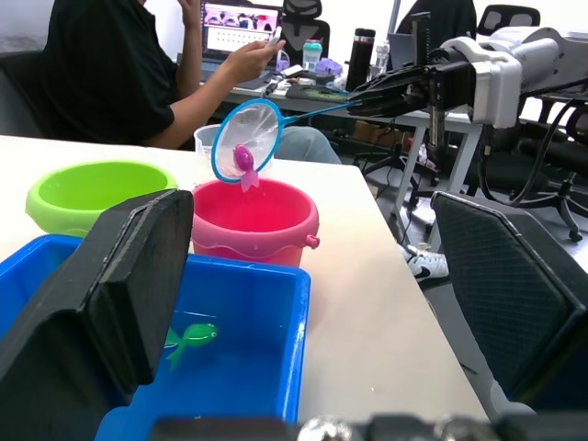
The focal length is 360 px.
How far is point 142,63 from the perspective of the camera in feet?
2.769

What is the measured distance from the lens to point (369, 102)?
0.351 meters

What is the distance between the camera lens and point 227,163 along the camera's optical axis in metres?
0.333

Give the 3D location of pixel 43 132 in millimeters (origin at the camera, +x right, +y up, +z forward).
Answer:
(-629, 218, 903)

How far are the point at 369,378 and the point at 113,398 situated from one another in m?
0.244

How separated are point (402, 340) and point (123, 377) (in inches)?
11.38

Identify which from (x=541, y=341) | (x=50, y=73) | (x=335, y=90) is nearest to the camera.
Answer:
(x=541, y=341)

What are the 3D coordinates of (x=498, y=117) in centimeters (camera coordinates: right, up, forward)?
(16.9, 8.3, 29.1)

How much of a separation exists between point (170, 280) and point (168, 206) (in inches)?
0.66

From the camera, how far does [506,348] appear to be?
69mm

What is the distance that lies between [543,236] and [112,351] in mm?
81

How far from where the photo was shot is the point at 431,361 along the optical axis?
29.3 cm

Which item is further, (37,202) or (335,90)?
(335,90)

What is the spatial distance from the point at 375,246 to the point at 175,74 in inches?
33.81

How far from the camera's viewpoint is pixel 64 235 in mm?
264

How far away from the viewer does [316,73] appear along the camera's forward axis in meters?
1.445

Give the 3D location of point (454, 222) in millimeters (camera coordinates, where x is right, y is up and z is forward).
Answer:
(40, -1, 89)

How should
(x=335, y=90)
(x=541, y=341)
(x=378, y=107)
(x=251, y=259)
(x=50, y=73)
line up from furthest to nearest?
1. (x=335, y=90)
2. (x=50, y=73)
3. (x=378, y=107)
4. (x=251, y=259)
5. (x=541, y=341)

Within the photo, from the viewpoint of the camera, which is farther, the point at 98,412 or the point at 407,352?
the point at 407,352

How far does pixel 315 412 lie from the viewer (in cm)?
24.6

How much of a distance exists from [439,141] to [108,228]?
32.9 cm

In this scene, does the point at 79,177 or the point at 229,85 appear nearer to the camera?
the point at 79,177

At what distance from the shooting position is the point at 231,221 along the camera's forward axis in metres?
0.343
